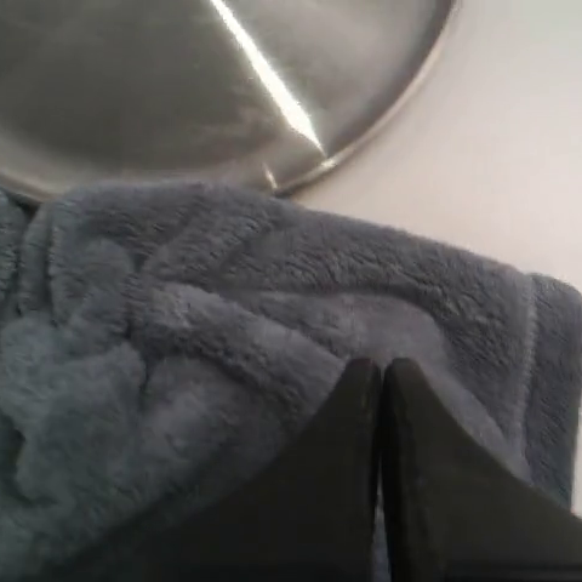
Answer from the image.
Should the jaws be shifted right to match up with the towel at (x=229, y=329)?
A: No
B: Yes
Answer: A
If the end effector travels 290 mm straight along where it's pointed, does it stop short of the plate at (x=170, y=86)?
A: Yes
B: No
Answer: B
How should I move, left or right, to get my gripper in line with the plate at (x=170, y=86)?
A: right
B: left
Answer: B
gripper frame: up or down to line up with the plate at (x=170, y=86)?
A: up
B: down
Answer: A
